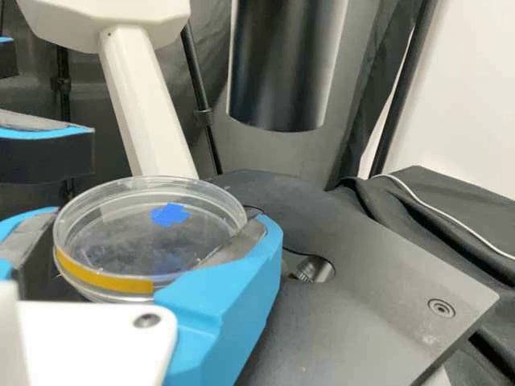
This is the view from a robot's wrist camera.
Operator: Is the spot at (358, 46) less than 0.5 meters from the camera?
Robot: Nope
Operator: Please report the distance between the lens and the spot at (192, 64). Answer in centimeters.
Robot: 54.0 centimeters
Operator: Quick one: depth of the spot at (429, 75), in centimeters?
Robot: 78.7 centimeters
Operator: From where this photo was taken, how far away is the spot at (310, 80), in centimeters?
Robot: 14.0 centimeters
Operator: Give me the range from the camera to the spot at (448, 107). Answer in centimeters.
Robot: 77.0 centimeters
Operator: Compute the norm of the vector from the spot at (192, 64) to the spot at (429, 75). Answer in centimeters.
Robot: 54.3 centimeters
